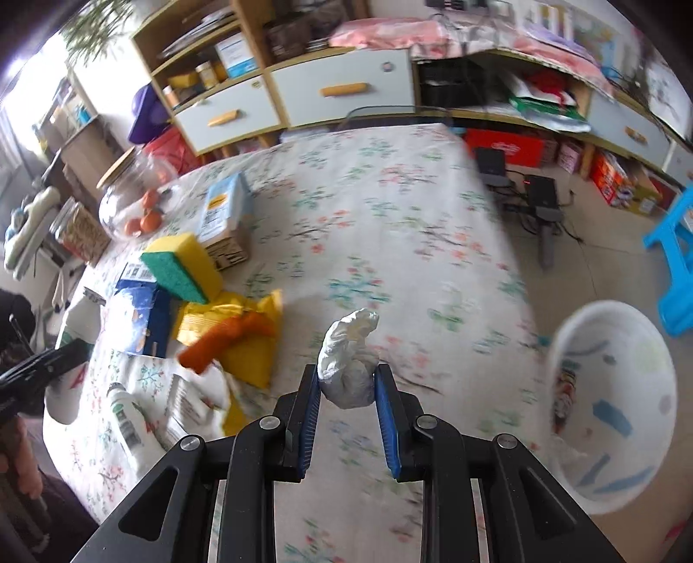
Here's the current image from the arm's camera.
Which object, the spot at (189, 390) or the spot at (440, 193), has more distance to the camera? Probably the spot at (440, 193).
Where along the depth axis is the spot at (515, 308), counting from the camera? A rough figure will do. It's roughly 0.17 m from the lens.
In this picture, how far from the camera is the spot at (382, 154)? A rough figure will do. Looks like 0.28 m.
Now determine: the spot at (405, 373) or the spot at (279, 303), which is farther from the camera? The spot at (279, 303) lies farther out.
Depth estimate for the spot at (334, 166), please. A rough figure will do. Around 0.29 m.
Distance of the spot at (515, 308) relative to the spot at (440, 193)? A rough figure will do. That's roughly 0.13 m.
